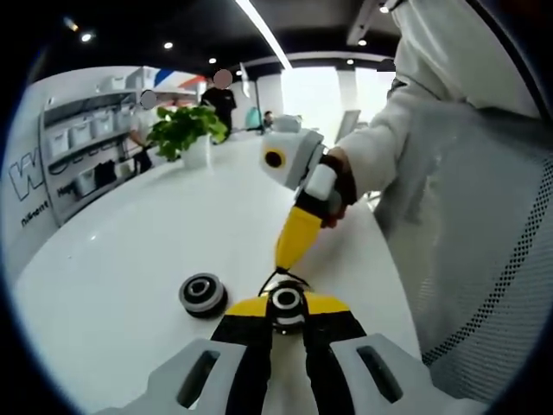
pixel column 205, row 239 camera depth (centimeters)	23
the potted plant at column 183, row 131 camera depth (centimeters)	60
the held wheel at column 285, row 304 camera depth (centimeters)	12
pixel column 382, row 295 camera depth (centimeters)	13
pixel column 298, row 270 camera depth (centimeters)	17
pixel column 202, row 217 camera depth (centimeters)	29
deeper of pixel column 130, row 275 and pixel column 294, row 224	pixel column 130, row 275
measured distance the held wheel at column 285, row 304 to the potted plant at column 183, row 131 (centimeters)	73
